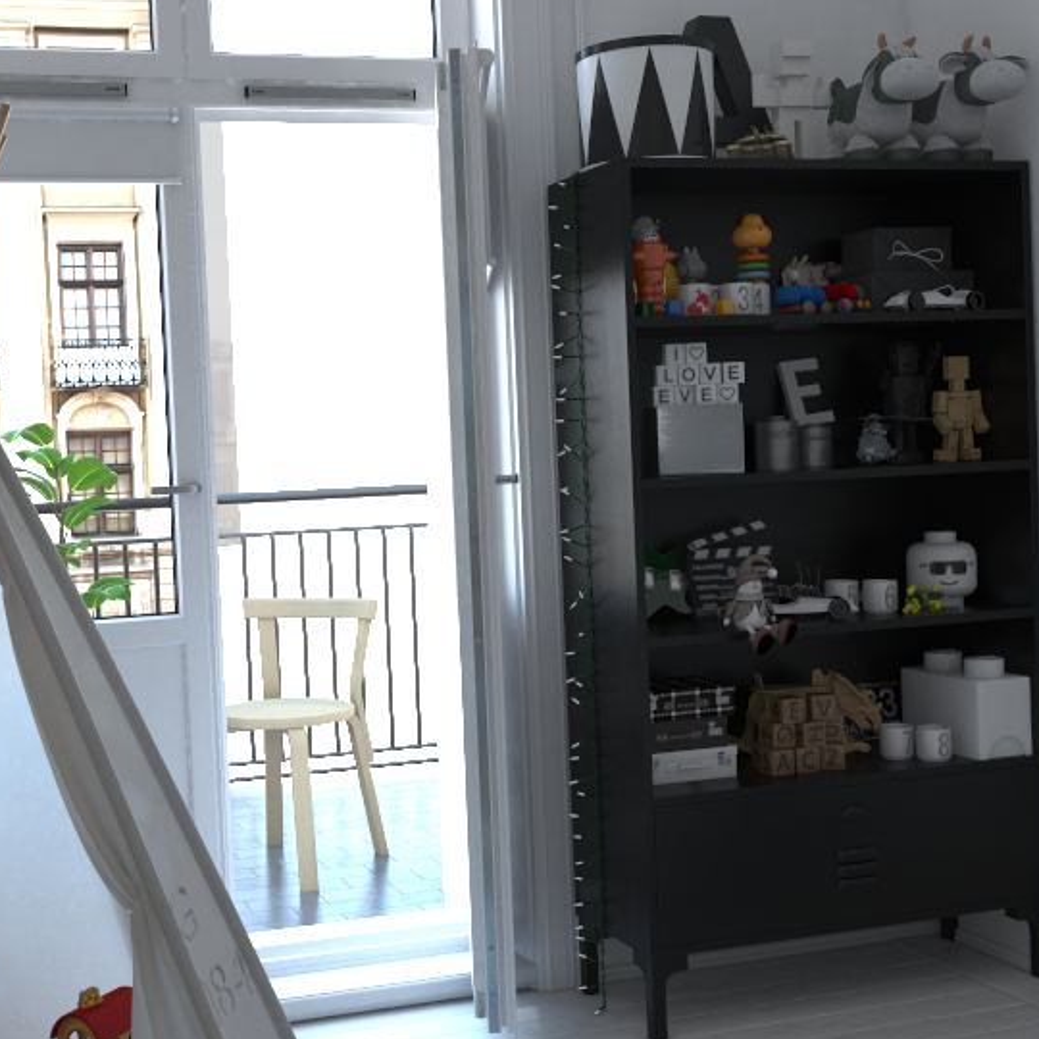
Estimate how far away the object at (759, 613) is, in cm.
329.1
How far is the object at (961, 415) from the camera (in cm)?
357.8
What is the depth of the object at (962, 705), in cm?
360.3
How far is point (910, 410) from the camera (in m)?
3.575
